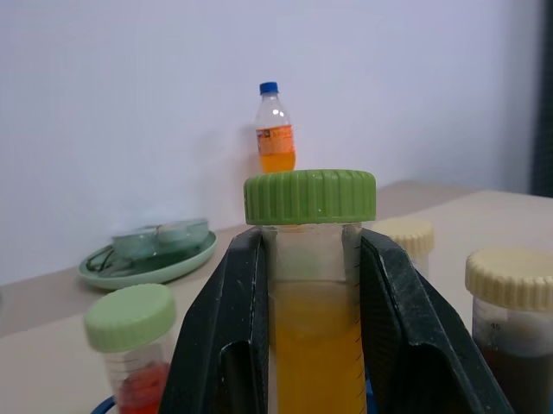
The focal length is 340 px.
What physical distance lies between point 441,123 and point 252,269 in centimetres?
95.0

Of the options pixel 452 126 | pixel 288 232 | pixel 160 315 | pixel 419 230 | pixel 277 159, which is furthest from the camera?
pixel 452 126

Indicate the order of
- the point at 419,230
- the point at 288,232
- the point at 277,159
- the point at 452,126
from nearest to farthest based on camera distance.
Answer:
the point at 288,232, the point at 419,230, the point at 277,159, the point at 452,126

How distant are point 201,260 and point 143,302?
354 mm

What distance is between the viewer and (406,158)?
856mm

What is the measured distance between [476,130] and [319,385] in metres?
1.06

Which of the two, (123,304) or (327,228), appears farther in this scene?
(123,304)

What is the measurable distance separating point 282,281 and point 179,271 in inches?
16.10

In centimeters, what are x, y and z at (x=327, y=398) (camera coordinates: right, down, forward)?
(1.3, 4.9, 8.7)

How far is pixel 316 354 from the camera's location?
0.09 metres

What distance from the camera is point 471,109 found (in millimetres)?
924

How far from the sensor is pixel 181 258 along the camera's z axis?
0.49 m

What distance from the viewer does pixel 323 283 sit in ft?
0.27

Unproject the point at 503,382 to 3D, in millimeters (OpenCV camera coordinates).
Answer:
(96, 74, 142)

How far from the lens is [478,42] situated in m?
0.88

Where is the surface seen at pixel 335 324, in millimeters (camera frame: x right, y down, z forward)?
(15, 29, 85)

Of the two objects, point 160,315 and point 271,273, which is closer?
point 271,273

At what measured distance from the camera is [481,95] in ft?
3.06

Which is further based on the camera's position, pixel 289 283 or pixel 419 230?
pixel 419 230

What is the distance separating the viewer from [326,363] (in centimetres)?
8.5

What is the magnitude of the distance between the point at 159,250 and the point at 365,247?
1.420 ft

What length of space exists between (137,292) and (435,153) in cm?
90.4

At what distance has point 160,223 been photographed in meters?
0.61
